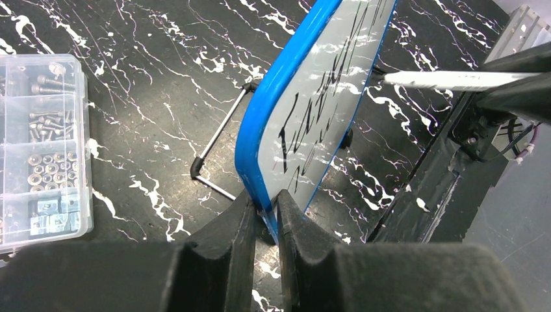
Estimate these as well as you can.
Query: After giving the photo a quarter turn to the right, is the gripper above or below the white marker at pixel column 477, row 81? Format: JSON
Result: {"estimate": "above"}
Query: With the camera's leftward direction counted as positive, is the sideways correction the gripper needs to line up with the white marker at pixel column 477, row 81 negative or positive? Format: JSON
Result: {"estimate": "negative"}
